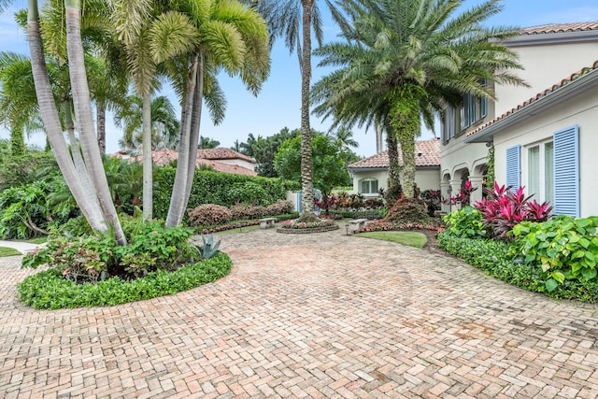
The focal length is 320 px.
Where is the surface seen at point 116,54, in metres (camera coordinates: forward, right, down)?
(8.75, -4.98, -3.95)

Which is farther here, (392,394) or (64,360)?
(64,360)

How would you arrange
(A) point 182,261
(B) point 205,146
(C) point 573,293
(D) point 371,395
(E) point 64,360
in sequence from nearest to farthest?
(D) point 371,395, (E) point 64,360, (C) point 573,293, (A) point 182,261, (B) point 205,146

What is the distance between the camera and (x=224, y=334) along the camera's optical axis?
13.7 ft

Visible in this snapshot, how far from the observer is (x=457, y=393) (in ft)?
9.32

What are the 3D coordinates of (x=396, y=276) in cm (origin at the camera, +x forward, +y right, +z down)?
(669, 203, 160)

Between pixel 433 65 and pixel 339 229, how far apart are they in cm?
801

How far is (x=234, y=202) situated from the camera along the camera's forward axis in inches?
769

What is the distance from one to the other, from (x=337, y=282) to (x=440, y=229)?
6.80 m

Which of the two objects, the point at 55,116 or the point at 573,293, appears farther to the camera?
the point at 55,116

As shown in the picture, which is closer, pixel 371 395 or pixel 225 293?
pixel 371 395

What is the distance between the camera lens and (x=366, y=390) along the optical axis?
293 centimetres

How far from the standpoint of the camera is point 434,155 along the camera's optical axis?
2431 centimetres

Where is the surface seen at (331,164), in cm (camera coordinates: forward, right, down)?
(2044, 205, -220)

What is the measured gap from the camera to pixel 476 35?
1227 centimetres

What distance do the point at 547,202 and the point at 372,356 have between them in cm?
641

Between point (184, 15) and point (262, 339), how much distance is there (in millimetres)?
7226

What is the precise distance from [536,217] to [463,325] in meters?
3.99

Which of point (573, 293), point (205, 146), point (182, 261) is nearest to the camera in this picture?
point (573, 293)

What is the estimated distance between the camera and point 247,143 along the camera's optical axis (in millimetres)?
56000

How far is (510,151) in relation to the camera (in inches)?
352

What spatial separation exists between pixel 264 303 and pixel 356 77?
10.4 meters

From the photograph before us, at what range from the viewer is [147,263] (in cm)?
611
